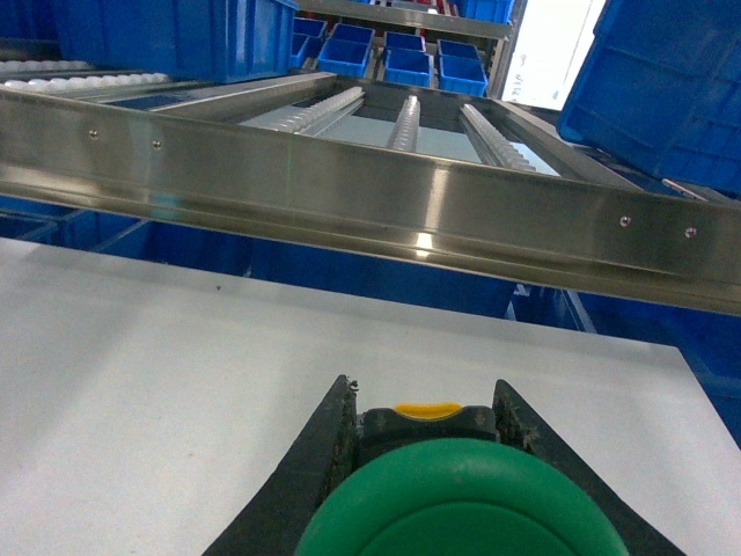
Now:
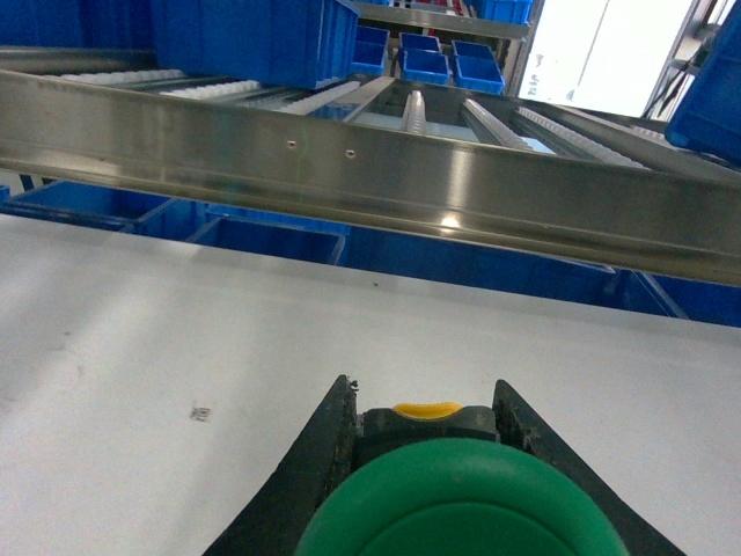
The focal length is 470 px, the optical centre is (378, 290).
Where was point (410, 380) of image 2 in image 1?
[208, 396]
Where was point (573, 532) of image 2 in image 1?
on the gripper
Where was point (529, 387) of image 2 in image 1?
hidden
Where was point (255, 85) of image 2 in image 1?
[162, 77]
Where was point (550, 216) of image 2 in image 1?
[380, 215]
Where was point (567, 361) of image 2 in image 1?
[403, 376]
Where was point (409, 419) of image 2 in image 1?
on the gripper
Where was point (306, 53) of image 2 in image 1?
[212, 45]
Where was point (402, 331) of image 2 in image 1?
[223, 341]
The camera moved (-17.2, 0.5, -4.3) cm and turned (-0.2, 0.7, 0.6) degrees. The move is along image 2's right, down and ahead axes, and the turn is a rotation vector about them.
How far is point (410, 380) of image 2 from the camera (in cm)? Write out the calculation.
Same point in image 1: (208, 396)
Lens distortion: small
Without the rotation = (208, 396) rotated by (0.2, -0.7, -0.6) degrees = (203, 397)
Disparity in x = 203 - 410 = -207 px
Pixels from centre = 203 - 378 = -175 px
Depth = (focal length * move right - pixels from centre * move ahead) / disparity = (470 * (-17.2) - (-175) * (-4.3)) / (-207) = (-8084 - 752.5) / (-207) = -8836.5 / (-207) = 42.7 cm
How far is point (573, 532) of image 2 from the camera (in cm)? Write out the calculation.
Same point in image 1: it moves with the camera, so can't triangulate
Depth: about 6.1 cm
